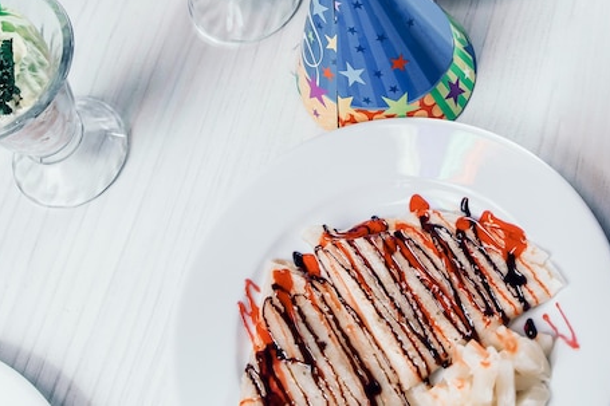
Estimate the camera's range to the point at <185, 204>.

In camera coordinates, the point at <185, 204> has a depth of 89.5 centimeters.

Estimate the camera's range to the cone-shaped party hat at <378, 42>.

In camera coordinates, the cone-shaped party hat at <378, 42> has a depth of 81.4 centimeters.

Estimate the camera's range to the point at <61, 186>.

In camera coordinates, the point at <61, 186> has a depth of 91.9 centimeters.

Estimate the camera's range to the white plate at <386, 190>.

In camera coordinates, the white plate at <386, 190> has a depth of 83.6 centimeters.

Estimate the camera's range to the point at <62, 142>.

In camera coordinates, the point at <62, 142> has a depth of 90.8 centimeters.

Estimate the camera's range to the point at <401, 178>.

In camera coordinates, the point at <401, 178> has a depth of 83.3 centimeters.

